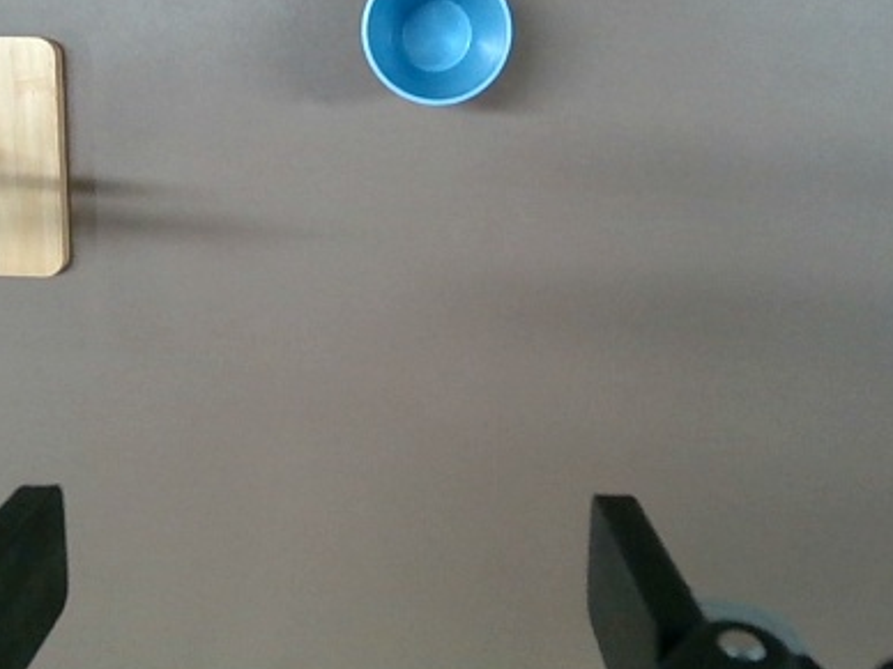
From the hand's current position, the light-blue cup at (436, 19) is to the right.
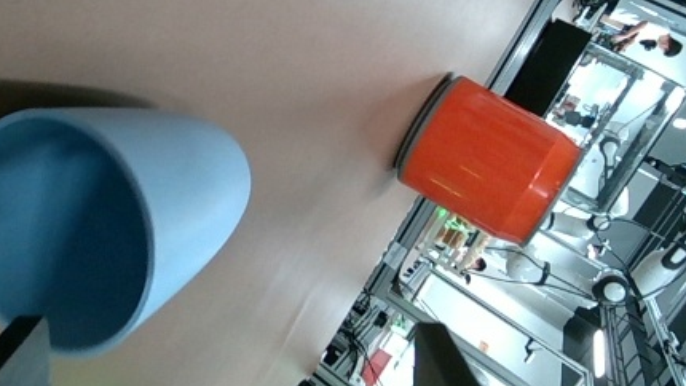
From the hand's current position, the light-blue cup at (91, 211) is to the left.
